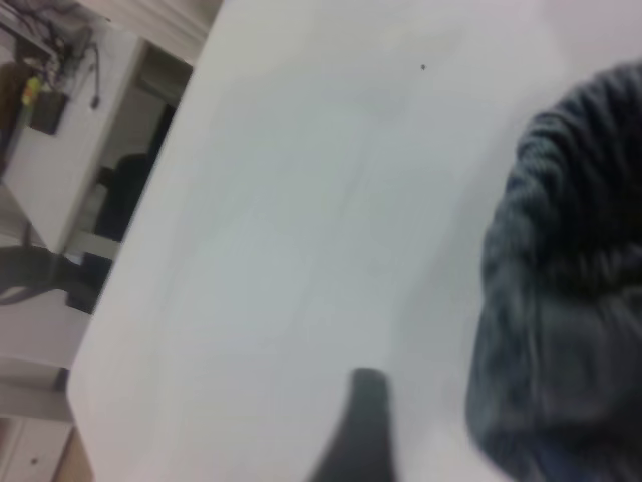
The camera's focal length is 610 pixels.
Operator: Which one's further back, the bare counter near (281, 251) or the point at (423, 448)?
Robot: The bare counter near (281, 251)
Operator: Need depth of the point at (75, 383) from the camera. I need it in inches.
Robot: 27 inches
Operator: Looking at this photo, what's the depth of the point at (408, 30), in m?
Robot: 0.39 metres
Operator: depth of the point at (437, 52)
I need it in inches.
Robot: 14 inches
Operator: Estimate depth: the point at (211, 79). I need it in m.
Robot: 0.63 metres
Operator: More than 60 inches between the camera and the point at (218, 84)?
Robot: No
